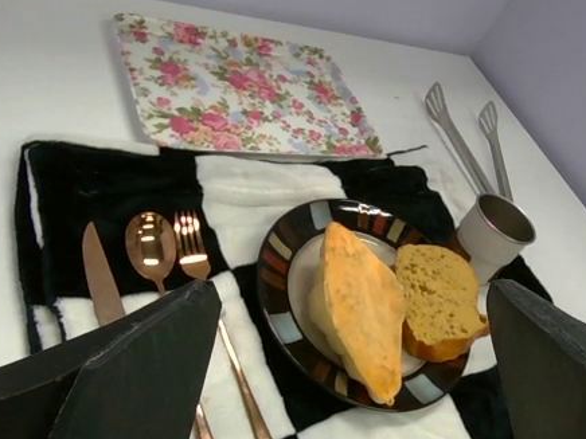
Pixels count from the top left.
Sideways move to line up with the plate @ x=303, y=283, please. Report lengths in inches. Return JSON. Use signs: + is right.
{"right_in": -2}
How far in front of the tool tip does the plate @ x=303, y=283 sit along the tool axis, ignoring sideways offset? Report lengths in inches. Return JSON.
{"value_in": 7}
